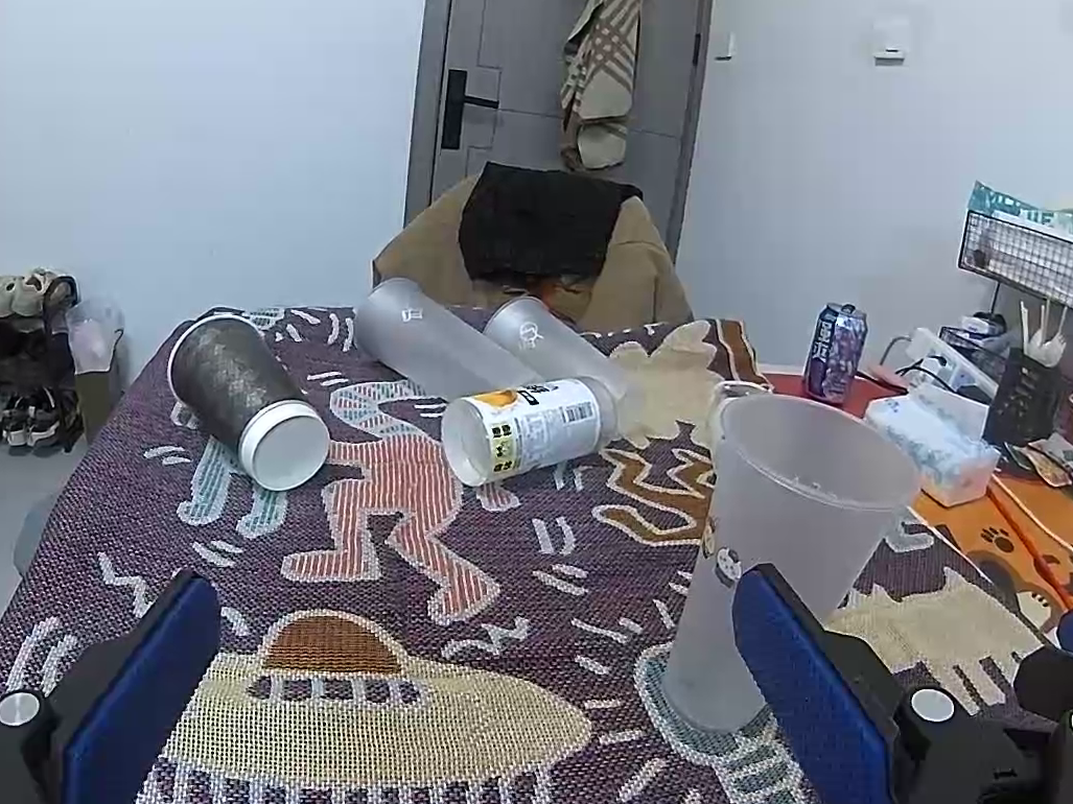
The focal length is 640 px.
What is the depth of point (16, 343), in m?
1.60
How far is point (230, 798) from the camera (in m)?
0.21
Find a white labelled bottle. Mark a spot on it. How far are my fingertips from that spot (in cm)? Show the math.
Where the fingertips would meet: at (473, 560), depth ≈ 13.1 cm
White labelled bottle: at (528, 430), depth ≈ 44.5 cm
Ahead = object depth - fingertip depth = 44.5 - 13.1 = 31.4 cm
Right of the fingertips ≈ 3.7 cm
Down from the fingertips ≈ -0.9 cm
Straight-line distance = √(ahead² + right² + down²) = √(31.4² + 3.7² + (-0.9)²) = 31.6 cm
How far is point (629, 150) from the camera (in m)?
1.88
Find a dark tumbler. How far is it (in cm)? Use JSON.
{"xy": [246, 399], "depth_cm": 41.5}
